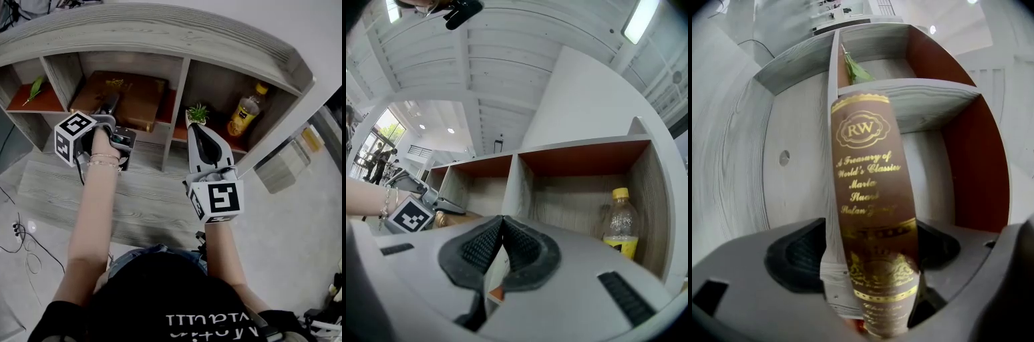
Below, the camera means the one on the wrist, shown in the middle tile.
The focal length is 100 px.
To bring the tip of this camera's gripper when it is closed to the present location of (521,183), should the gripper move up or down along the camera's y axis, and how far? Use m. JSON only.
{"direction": "up", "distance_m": 0.023}

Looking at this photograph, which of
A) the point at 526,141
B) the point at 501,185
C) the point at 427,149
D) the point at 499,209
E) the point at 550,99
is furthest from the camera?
the point at 427,149

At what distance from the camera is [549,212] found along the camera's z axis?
24.1 centimetres

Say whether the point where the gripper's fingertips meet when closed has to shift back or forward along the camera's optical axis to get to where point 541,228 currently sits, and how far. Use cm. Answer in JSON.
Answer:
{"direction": "back", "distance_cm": 2.7}

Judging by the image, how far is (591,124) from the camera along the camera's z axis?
1.221 ft

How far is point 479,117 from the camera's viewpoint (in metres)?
1.912

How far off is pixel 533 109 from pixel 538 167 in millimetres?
1624

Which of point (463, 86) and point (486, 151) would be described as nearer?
point (463, 86)

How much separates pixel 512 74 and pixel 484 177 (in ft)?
5.343

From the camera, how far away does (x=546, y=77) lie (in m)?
1.117

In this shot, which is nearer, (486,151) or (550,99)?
(550,99)

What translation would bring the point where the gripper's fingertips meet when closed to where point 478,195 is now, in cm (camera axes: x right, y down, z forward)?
(-14.2, 5.4, 28.8)

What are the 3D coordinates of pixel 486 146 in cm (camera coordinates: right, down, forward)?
(-94.7, -76.9, 300.2)

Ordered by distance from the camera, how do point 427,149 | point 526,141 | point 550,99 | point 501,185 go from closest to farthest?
point 501,185, point 550,99, point 526,141, point 427,149

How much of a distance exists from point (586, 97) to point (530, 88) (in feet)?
4.217

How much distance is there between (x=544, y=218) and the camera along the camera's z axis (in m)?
0.240

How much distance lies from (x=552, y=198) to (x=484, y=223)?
0.208m

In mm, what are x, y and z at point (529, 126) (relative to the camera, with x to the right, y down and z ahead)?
(267, -913, 1973)

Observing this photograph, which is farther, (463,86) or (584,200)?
(463,86)

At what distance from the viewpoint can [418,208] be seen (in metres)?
0.108

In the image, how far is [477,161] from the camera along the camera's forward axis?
0.278 metres

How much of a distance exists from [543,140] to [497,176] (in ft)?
2.533

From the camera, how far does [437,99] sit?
50.06 inches

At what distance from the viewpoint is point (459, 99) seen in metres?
1.366

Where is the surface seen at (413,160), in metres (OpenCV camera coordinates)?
(-6.809, -0.643, 4.668)

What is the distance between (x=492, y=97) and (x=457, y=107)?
2.634 metres

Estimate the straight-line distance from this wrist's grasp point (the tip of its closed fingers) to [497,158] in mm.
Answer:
157
